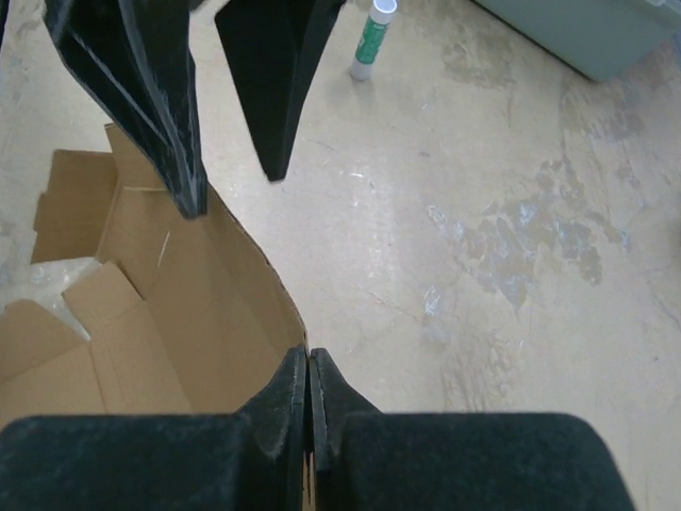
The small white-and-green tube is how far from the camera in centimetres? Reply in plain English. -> About 40.4 cm.
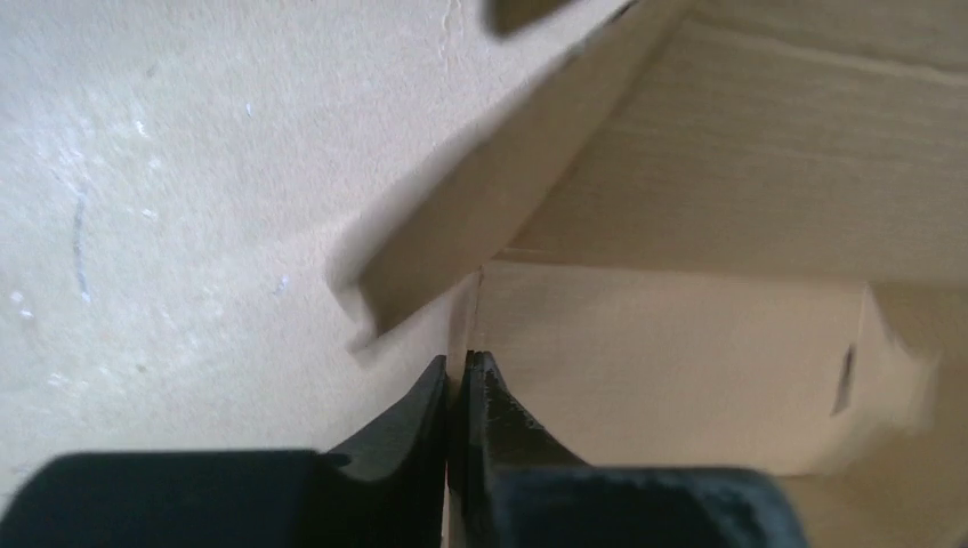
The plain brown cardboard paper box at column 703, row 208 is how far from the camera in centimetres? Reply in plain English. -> About 18.6 cm.
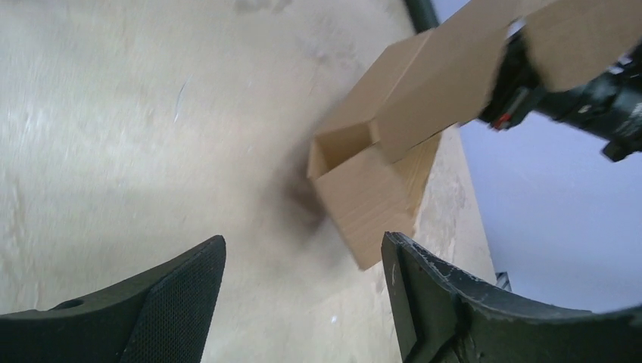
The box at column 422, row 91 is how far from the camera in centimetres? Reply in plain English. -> About 19.1 cm.
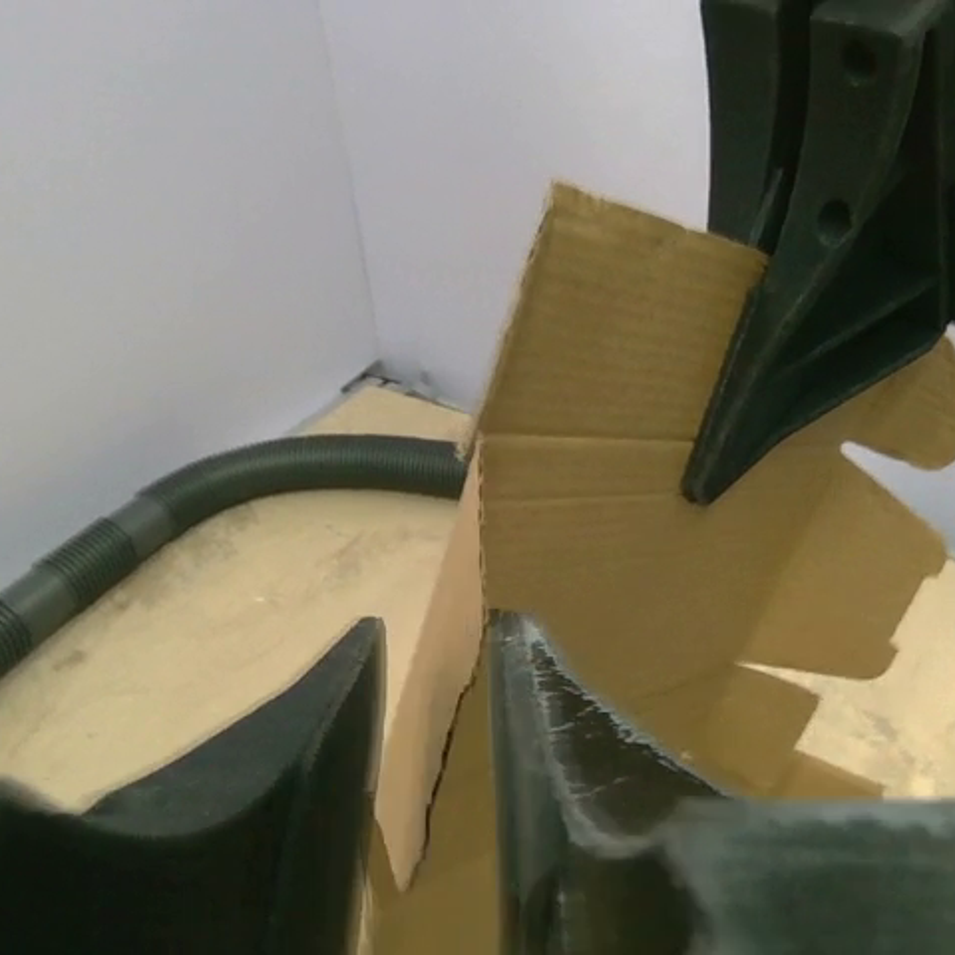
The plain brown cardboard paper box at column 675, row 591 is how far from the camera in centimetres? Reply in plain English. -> About 25.2 cm.
